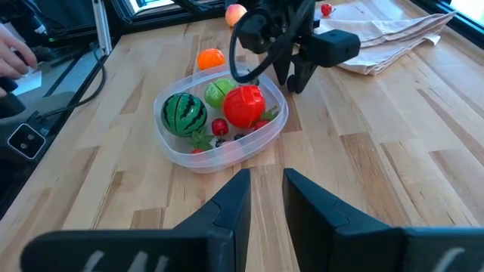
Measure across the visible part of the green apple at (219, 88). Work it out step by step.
Physical size ~ 4.5 cm
Opposite edges: (208, 103), (227, 78)
Size in pixels = sqrt((227 - 208)**2 + (103 - 78)**2) = 31 px
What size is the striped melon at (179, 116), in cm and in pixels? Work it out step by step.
Physical size ~ 5.6 cm
Opposite edges: (167, 129), (199, 98)
Size in pixels = sqrt((199 - 167)**2 + (129 - 98)**2) = 45 px
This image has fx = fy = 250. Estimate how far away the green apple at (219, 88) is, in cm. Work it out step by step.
Depth = focal length * physical size / size in pixels = 250 * 4.5 / 31 = 36.3 cm
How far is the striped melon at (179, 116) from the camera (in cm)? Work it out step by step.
Depth = focal length * physical size / size in pixels = 250 * 5.6 / 45 = 31.1 cm
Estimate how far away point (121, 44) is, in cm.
62.1
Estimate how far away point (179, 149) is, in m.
0.329
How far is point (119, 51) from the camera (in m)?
0.597
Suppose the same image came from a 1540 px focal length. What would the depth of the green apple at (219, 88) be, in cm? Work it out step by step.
Depth = focal length * physical size / size in pixels = 1540 * 4.5 / 31 = 223.5 cm
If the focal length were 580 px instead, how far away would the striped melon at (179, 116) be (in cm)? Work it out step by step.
Depth = focal length * physical size / size in pixels = 580 * 5.6 / 45 = 72.2 cm
